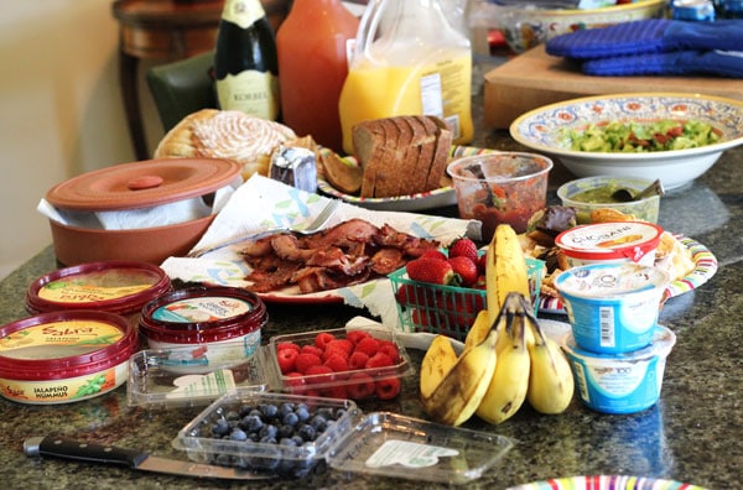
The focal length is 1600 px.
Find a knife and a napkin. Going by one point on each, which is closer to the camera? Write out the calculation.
Knife: pixel (130, 459), depth ≈ 128.8 cm
Napkin: pixel (295, 212), depth ≈ 175.0 cm
Depths: 128.8 < 175.0
Answer: knife
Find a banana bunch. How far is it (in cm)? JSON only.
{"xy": [497, 352], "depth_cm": 127.5}
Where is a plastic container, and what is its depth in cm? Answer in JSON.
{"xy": [347, 442], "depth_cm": 127.1}
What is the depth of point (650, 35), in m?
2.095
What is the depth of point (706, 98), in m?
1.934
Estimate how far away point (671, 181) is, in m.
1.801
